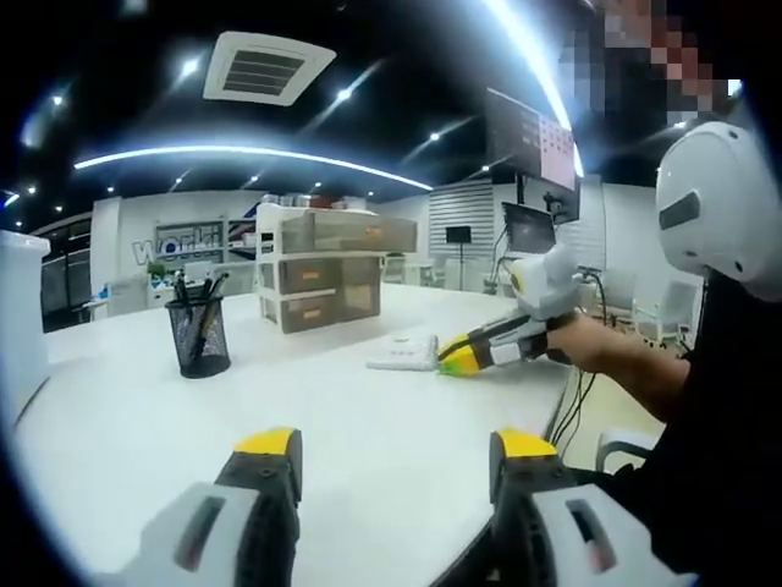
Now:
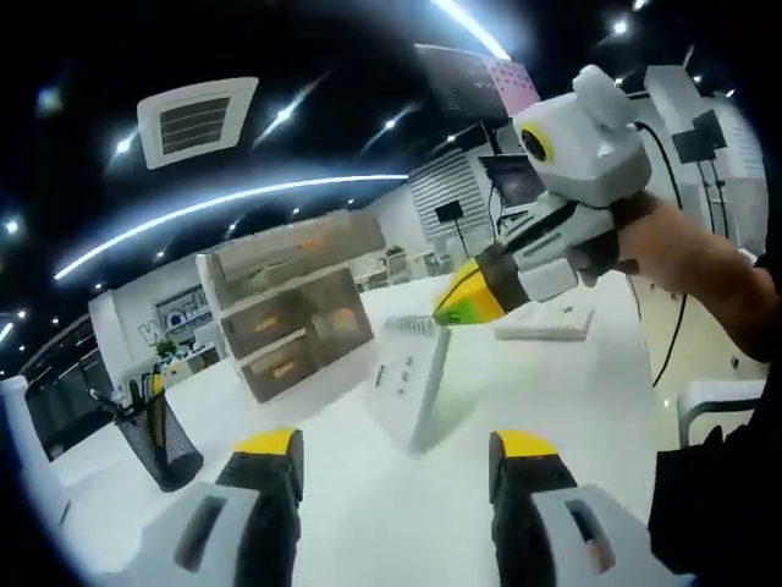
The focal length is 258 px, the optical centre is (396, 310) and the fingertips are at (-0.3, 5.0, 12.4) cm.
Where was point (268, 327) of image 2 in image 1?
[311, 278]
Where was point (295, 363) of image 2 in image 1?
[320, 312]
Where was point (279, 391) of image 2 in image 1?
[302, 329]
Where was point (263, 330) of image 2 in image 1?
[307, 280]
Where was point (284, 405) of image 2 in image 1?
[304, 340]
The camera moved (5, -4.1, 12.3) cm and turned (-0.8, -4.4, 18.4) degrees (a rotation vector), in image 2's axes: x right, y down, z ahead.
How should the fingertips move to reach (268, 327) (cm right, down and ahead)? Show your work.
In image 1: (311, 278)
Lens distortion: too large to triangulate
Estimated depth ≈ 32.6 cm
Right of the camera ≈ -17.7 cm
Down from the camera ≈ 2.3 cm
From the fingertips = (right, down, depth) - fingertips = (-17.7, 2.3, 32.6) - (-0.3, 5.0, 12.4) = (-17.4, -2.7, 20.2) cm
Is that point where the fingertips would close? no
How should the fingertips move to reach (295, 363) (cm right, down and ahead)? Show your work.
In image 1: (320, 312)
Lens distortion: too large to triangulate
Estimated depth ≈ 34.9 cm
Right of the camera ≈ -14.7 cm
Down from the camera ≈ 7.7 cm
From the fingertips = (right, down, depth) - fingertips = (-14.7, 7.7, 34.9) - (-0.3, 5.0, 12.4) = (-14.4, 2.7, 22.5) cm
Is that point where the fingertips would close? no
